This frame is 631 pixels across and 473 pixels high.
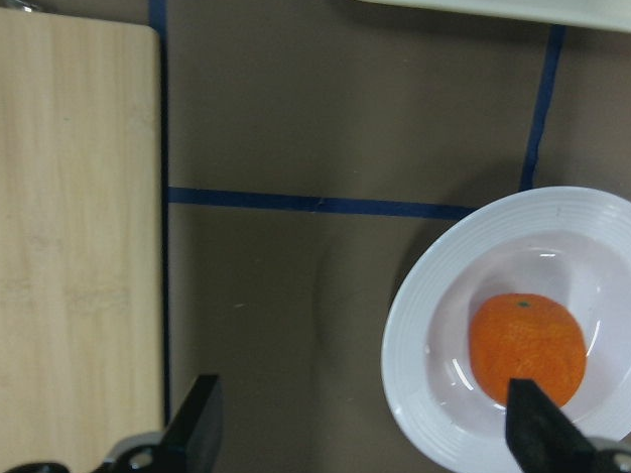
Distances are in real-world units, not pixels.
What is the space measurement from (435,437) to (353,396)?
67 mm

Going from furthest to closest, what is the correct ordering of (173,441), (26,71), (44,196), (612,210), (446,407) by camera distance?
1. (446,407)
2. (612,210)
3. (44,196)
4. (26,71)
5. (173,441)

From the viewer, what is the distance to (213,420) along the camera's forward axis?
138mm

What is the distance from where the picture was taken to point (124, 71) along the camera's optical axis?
0.273 metres

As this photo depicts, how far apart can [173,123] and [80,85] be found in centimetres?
5.6

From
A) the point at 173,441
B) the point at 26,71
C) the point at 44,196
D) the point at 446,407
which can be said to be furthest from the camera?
the point at 446,407

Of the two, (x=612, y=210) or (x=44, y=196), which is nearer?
(x=44, y=196)

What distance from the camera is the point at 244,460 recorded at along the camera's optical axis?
14.43 inches

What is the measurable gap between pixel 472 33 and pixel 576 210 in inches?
5.24

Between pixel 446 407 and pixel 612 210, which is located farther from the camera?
pixel 446 407

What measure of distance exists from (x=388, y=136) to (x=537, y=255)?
138mm

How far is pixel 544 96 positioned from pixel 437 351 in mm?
189

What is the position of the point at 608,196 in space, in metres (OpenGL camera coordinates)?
(0.192, 0.026, -0.303)

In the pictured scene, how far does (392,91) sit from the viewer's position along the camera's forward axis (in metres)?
0.299

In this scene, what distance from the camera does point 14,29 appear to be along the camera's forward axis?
0.261 meters

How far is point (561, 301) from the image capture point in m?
0.352

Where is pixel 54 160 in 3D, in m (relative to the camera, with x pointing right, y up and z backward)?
(-0.158, 0.046, -0.283)

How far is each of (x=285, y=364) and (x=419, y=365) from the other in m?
0.097

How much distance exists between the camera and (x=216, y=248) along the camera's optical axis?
1.035 ft

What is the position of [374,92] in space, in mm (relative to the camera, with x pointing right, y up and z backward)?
(38, 92, -298)

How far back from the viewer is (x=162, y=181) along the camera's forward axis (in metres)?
0.298

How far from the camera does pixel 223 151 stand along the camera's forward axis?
298 mm

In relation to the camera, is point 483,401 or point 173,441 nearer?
point 173,441
